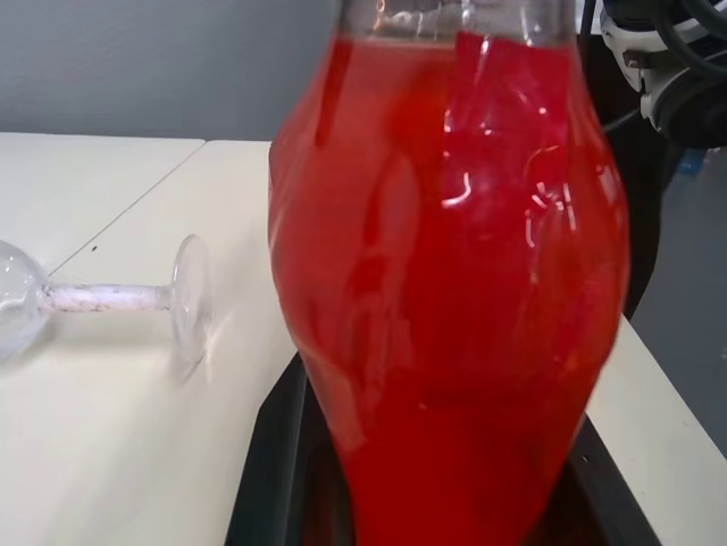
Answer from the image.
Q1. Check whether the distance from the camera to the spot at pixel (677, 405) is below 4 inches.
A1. no

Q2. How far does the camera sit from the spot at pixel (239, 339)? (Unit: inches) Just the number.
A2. 10.2

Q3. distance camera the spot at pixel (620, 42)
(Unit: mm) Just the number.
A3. 253

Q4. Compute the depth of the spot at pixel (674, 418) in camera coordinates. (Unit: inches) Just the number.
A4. 8.7

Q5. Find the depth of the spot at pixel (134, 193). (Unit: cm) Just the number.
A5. 42.9

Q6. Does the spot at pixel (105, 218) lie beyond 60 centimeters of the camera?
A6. no

